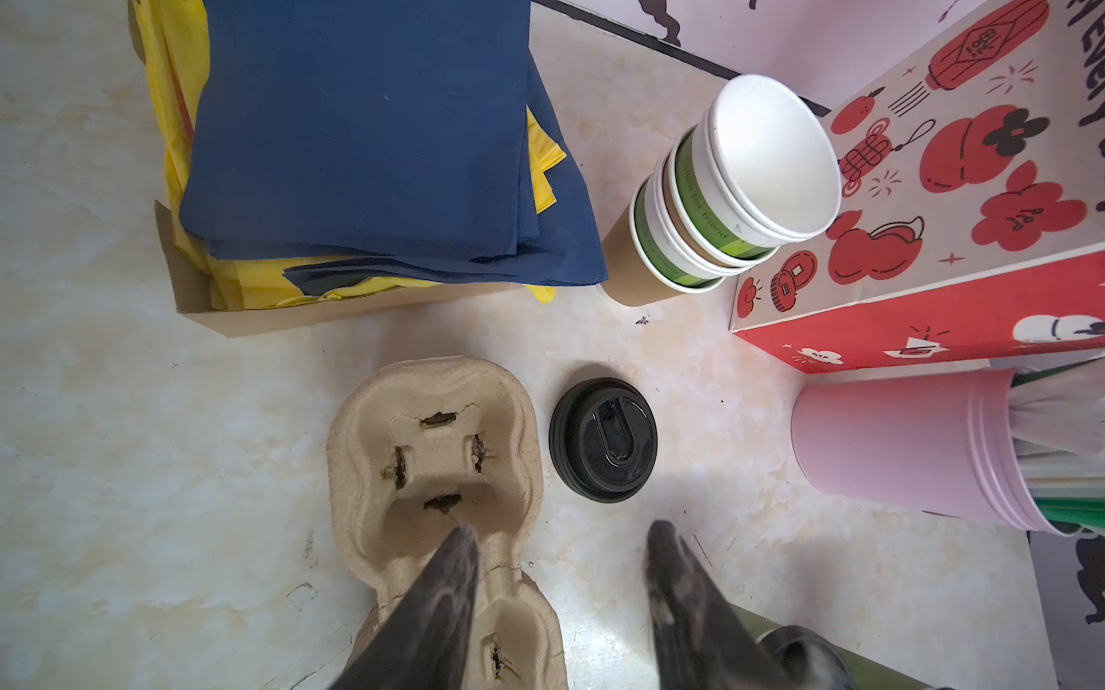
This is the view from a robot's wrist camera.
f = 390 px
In an unmirrored copy of the camera image, which side of the brown pulp cup carrier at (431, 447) would the black lid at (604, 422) appear on: left or right?
A) left
B) right
B) right
If the frame were rotated by one half-turn, where would the black lid sit relative to the brown pulp cup carrier, right or left?
A) left
B) right
A) left
